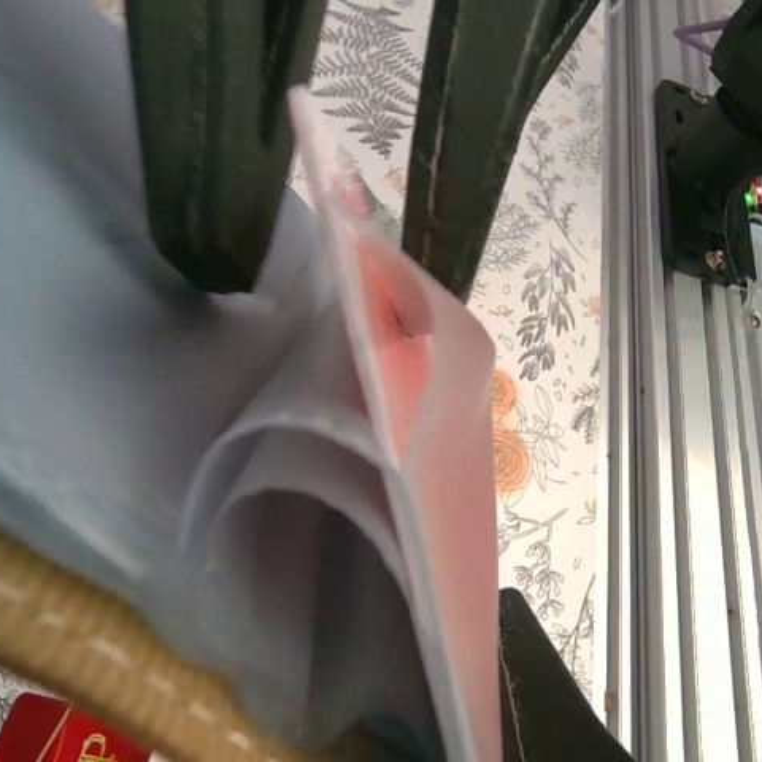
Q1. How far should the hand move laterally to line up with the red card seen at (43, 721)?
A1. Left 15.7 centimetres

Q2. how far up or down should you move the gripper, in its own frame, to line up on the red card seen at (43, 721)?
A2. Down 15.4 centimetres

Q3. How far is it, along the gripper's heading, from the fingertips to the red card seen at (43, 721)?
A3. 10.4 centimetres

